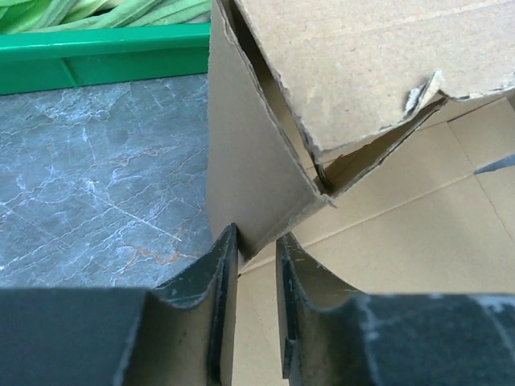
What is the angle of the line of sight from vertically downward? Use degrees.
20 deg.
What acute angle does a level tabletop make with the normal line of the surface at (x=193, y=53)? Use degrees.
11 deg.
